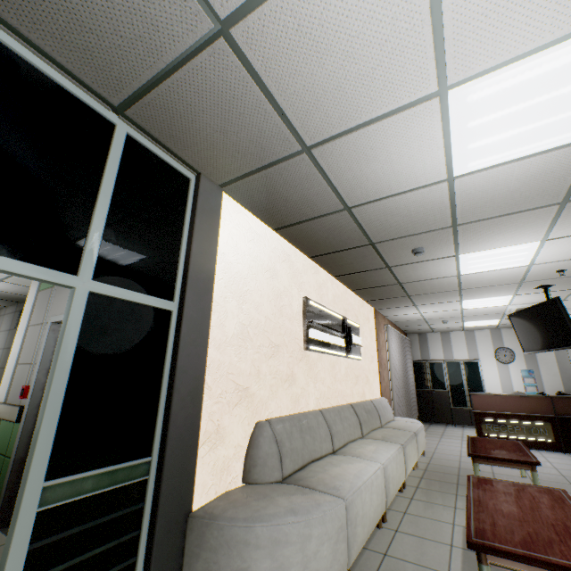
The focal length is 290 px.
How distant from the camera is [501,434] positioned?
691 centimetres

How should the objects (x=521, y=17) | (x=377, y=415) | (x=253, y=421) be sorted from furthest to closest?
(x=377, y=415) > (x=253, y=421) > (x=521, y=17)

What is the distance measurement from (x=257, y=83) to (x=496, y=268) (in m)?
4.86

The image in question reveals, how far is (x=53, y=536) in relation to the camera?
146 centimetres

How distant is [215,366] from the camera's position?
2492 mm

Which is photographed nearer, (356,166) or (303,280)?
(356,166)

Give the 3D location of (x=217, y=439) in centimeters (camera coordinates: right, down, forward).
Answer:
(-57, 129, 239)

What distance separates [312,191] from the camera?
2.88 metres

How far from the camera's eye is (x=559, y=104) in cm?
194

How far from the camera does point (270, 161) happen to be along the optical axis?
2488 millimetres

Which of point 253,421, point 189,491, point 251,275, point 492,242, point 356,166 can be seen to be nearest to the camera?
point 189,491

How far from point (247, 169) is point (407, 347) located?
386 inches

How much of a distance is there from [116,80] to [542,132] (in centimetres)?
305

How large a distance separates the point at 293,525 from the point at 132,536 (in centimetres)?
102

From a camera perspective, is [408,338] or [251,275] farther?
[408,338]

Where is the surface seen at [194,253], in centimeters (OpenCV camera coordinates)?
(-78, -27, 243)

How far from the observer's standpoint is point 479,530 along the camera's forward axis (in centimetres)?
194

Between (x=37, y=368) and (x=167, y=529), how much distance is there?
2.66 m

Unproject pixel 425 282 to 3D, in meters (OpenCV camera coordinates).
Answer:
(2.69, -0.06, 5.51)

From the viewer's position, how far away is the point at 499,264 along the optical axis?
15.1 ft

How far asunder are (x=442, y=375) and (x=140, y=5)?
1185 cm

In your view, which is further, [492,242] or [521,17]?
[492,242]

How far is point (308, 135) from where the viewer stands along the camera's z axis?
87.3 inches
